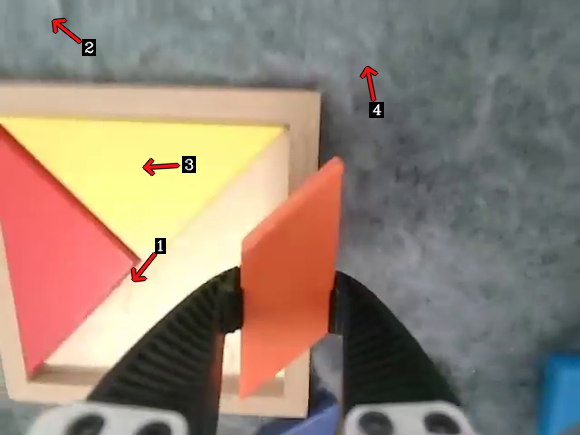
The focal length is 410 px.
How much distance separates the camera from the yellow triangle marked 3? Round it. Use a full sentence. From where the picture was taken, the yellow triangle marked 3 is about 0.14 meters away.
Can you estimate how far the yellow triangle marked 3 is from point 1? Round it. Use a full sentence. The Euclidean distance from point 1 to the yellow triangle marked 3 measures 0.04 meters.
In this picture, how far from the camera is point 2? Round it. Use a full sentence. Relative to the camera, point 2 sits at a depth of 0.14 meters.
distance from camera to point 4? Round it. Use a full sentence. Point 4 appears at a camera distance of 0.14 meters.
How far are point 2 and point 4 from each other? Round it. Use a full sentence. The direct distance between point 2 and point 4 works out to 0.11 meters.
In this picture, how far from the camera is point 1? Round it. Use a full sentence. Point 1 appears at a camera distance of 0.16 meters.
